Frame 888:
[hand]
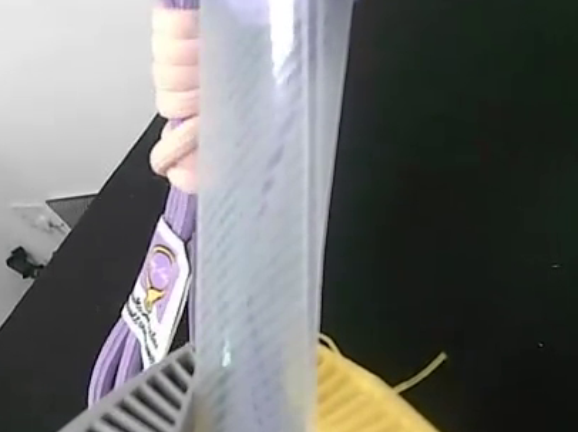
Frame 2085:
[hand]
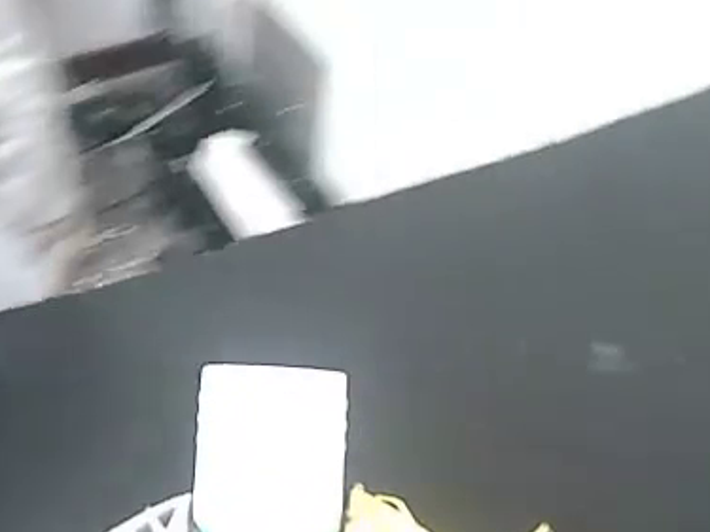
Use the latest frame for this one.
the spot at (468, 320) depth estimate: 49.1 cm
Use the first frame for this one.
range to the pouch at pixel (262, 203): 12.2 cm
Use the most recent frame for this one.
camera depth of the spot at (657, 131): 61.0 cm
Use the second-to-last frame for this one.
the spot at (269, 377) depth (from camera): 12.6 cm
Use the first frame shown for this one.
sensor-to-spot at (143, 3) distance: 110.8 cm
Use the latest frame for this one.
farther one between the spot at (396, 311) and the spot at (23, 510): the spot at (396, 311)
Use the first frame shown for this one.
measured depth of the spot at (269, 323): 12.5 cm
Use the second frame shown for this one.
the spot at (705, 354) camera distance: 49.4 cm
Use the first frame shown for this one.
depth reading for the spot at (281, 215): 12.2 cm
